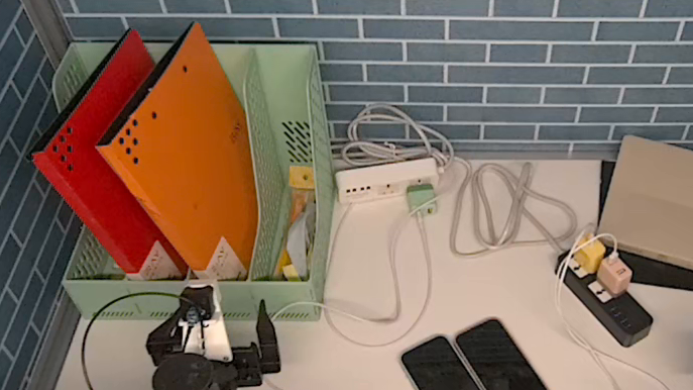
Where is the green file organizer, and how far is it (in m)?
(78, 67), 1.002 m
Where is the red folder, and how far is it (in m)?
(73, 155), 0.840 m
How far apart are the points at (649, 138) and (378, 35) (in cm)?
48.2
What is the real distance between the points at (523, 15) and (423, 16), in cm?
14.3
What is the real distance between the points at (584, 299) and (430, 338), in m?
0.228
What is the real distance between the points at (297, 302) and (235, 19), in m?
0.419
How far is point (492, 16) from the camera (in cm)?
106.7
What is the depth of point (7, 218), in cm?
97.4
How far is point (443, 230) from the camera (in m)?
1.139
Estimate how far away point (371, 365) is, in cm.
99.0
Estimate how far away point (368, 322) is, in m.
0.995
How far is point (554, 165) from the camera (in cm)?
123.9
